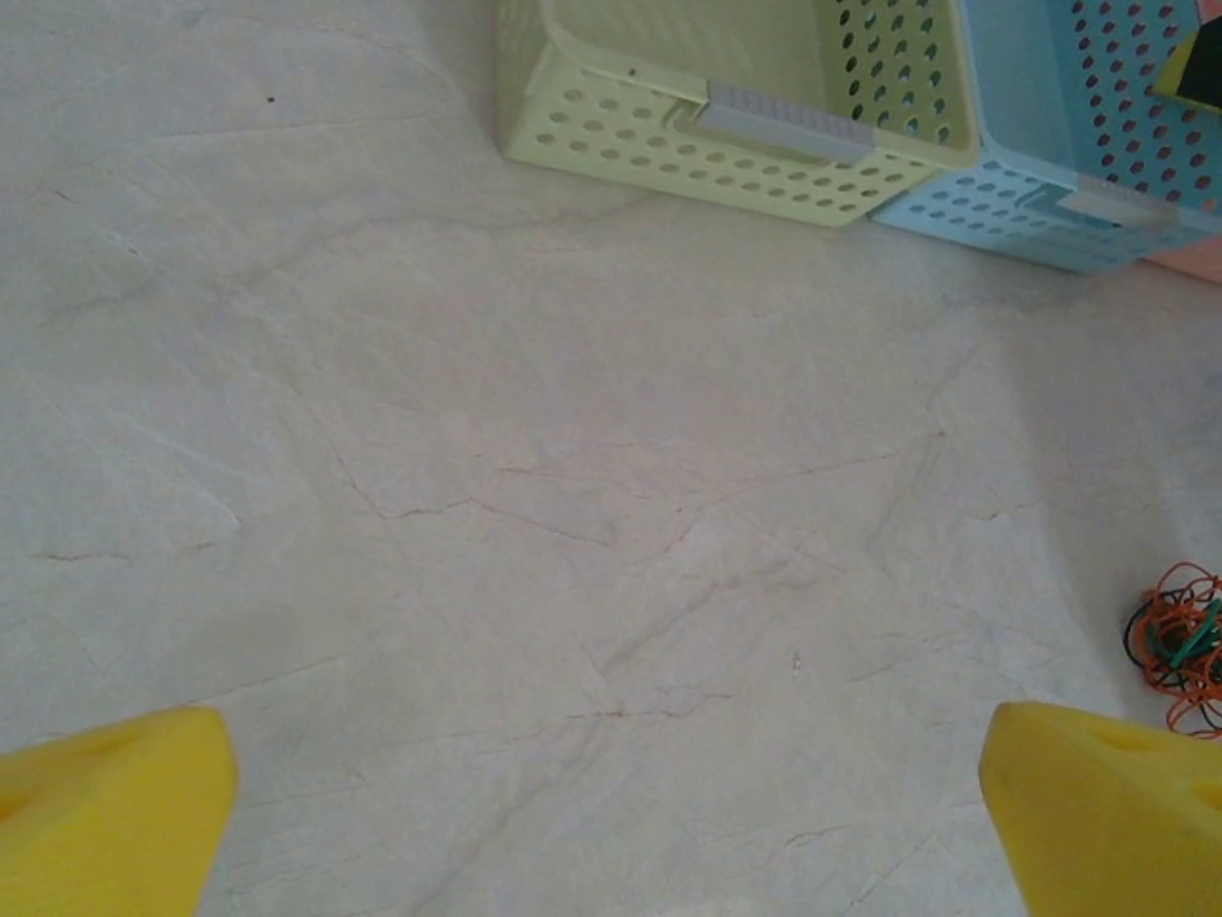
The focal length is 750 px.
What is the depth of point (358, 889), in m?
0.246
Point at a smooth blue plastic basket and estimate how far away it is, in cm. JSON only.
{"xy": [1096, 191], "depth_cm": 36.2}
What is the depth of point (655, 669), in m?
0.306
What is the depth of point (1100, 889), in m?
0.073
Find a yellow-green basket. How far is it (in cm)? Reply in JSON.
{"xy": [799, 109], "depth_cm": 29.0}
